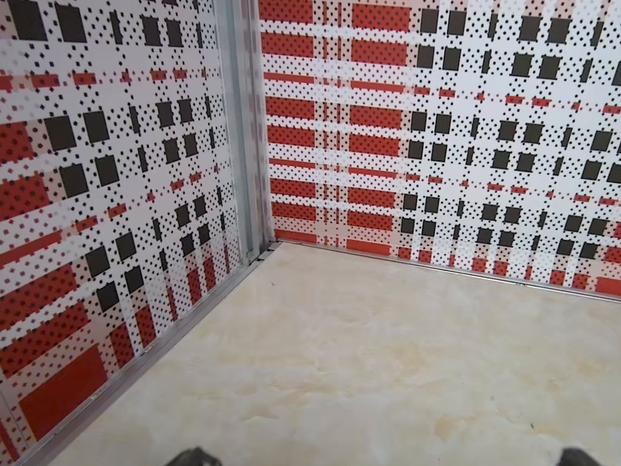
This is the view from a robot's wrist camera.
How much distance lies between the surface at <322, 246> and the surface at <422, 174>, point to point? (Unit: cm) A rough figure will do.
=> About 19 centimeters
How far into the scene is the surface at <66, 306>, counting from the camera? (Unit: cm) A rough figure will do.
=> About 34 centimeters
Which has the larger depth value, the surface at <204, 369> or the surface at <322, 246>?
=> The surface at <322, 246>
